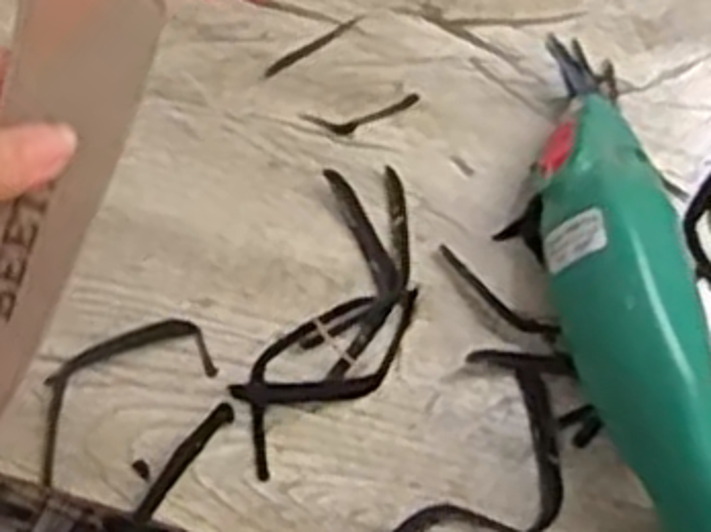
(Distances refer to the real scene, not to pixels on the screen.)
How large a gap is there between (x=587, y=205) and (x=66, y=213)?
7.39 inches

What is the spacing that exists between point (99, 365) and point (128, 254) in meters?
0.04

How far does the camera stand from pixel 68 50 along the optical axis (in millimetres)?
400

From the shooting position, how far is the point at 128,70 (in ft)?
1.32

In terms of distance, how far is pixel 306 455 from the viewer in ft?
1.57

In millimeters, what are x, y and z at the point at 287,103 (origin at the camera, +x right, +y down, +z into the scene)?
(-27, -64, 526)

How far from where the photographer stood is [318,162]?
1.696ft

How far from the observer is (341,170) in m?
0.51

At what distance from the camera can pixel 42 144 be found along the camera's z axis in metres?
0.39

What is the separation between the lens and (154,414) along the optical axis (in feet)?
1.55

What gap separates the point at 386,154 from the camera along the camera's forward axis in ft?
1.71

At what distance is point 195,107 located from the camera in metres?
0.52

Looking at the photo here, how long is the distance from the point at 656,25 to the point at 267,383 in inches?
8.68

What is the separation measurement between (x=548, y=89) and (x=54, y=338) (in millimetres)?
218

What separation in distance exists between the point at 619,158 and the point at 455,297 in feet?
0.25

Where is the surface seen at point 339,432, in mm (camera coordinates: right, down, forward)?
(-7, 60, 485)

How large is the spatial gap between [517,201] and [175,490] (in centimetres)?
17.1

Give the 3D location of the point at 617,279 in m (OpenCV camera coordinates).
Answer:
(0.087, 0.004, 0.470)
